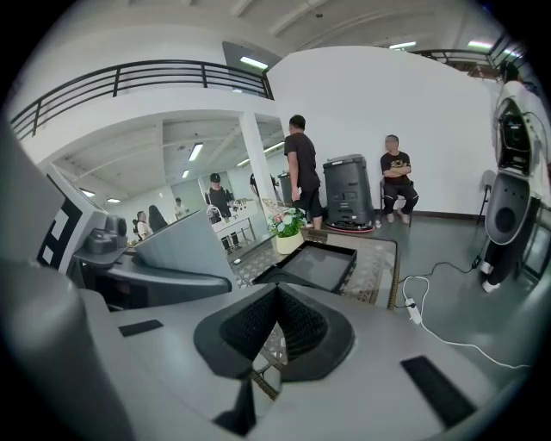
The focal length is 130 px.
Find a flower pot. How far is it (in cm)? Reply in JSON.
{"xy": [286, 245], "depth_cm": 54.9}
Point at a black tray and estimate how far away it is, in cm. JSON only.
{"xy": [301, 263], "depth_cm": 46.0}
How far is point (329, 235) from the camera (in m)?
0.620
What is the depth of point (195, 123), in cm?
205.9
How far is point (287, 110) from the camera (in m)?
2.334
